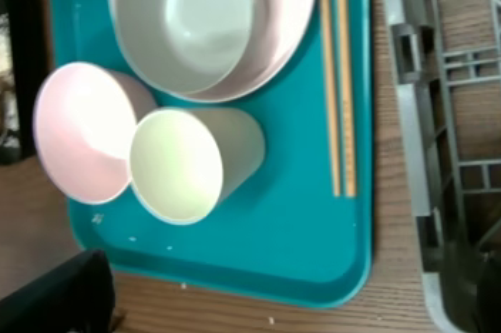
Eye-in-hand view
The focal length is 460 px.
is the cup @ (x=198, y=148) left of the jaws yes
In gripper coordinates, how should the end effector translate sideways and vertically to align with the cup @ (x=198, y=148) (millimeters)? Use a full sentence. The alignment correction needed for the cup @ (x=198, y=148) in the end effector's frame is 68 millimeters to the left and 90 millimeters down.
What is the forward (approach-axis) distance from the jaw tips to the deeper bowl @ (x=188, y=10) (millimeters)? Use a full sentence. The forward offset of the deeper bowl @ (x=188, y=10) from the gripper's fingertips along the gripper's pointing direction is 302 millimeters.
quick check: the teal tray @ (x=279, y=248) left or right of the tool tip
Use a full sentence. To reach the teal tray @ (x=279, y=248), the hand has to go left.
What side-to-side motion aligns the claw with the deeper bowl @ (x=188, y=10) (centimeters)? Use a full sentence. I need to move sideways to line up with the deeper bowl @ (x=188, y=10), and the move is 8.8 centimeters to the left.
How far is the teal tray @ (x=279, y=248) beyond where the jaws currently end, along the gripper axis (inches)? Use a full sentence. Projected onto the approach axis, the distance from the fingertips to the teal tray @ (x=279, y=248) comes to 8.7 inches.
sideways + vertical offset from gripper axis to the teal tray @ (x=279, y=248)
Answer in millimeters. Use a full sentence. The alignment correction needed for the teal tray @ (x=279, y=248) in gripper coordinates is 13 millimeters to the left and 190 millimeters down.
